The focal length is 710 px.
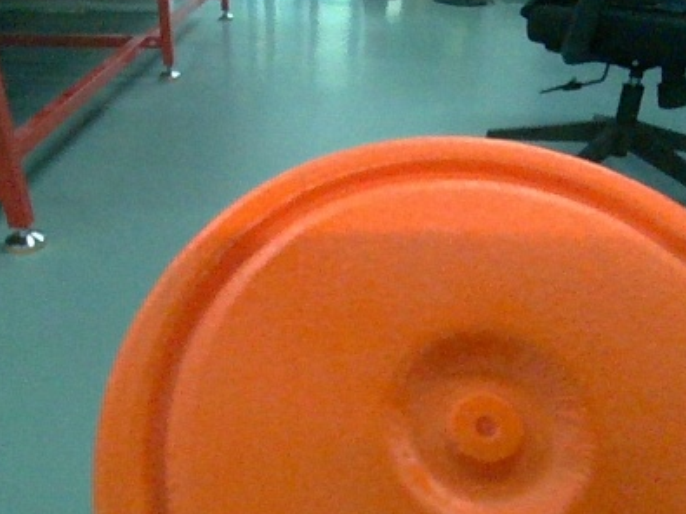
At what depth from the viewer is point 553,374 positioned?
7.1cm

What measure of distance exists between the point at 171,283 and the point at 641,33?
1517 mm

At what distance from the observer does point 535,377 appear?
7.1cm

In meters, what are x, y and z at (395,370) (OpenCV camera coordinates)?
(0.005, 0.012, 0.071)

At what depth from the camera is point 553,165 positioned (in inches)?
2.83

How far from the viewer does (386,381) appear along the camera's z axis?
7.1 cm

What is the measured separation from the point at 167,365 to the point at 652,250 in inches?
1.97

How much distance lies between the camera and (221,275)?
0.240 ft

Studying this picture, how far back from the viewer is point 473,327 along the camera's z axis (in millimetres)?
72

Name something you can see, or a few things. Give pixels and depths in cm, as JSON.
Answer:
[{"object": "orange round lid", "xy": [487, 436], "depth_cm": 6.8}]

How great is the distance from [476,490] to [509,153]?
3.4 cm

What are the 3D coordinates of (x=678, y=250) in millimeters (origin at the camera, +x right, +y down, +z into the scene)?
(33, -1, 70)

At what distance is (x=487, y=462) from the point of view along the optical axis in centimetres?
6.8

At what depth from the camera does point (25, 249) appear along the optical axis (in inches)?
55.52
